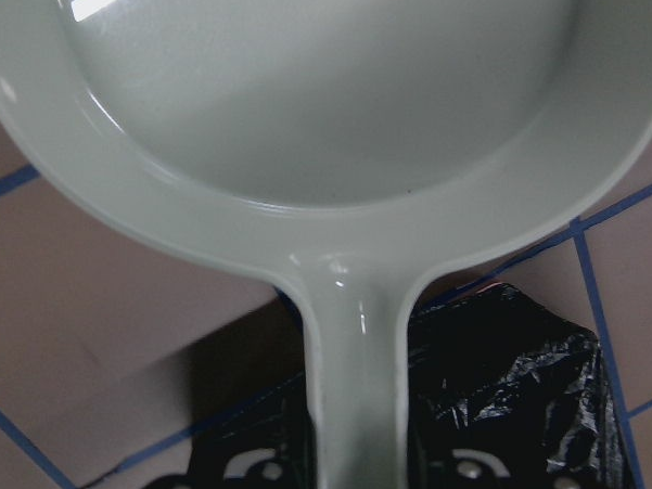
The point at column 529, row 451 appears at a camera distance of 34.8 centimeters.
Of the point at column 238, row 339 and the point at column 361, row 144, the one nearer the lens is the point at column 361, row 144.
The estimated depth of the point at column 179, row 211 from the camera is 17.4 centimeters.
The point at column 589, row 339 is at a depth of 32.0 centimeters.
